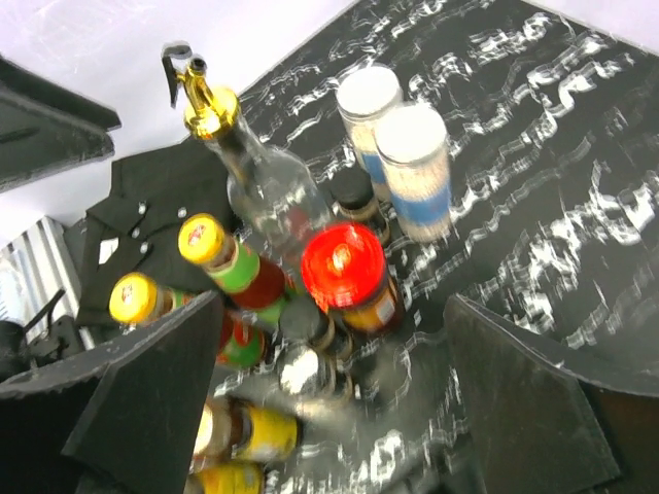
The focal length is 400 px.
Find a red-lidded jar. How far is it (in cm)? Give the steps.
Pixel: (346, 277)
Edge pixels: (312, 295), (386, 268)
Size in pixels = sqrt((386 - 312)^2 + (295 - 268)^2) = 79 px
Actual size: about 6.0 cm
Distance from the camera = focal length * actual size / size in pixels = 400 * 6.0 / 79 = 30.4 cm
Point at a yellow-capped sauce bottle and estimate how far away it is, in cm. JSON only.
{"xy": [232, 478], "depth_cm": 35.2}
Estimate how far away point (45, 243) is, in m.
0.632
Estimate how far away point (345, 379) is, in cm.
38.2
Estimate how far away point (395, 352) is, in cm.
40.5
